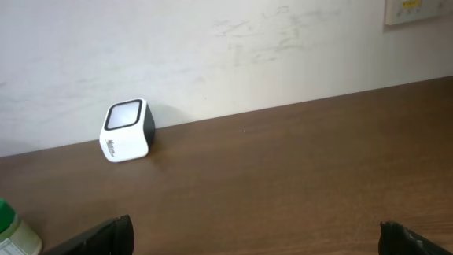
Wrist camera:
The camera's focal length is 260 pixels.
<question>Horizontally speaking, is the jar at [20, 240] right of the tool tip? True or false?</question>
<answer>false</answer>
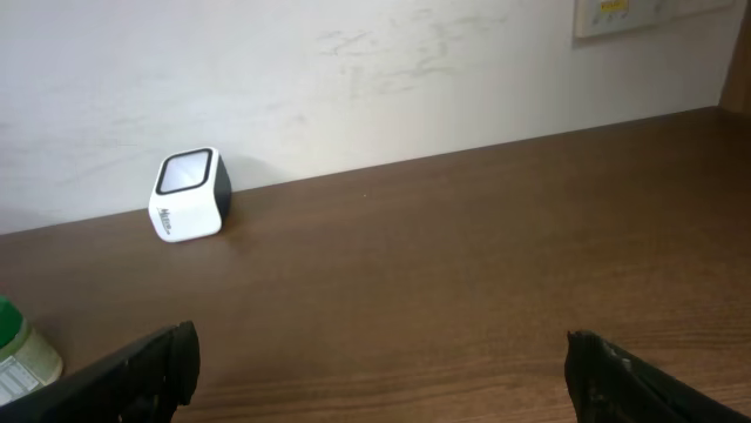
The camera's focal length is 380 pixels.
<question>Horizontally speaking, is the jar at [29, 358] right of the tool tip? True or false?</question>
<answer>false</answer>
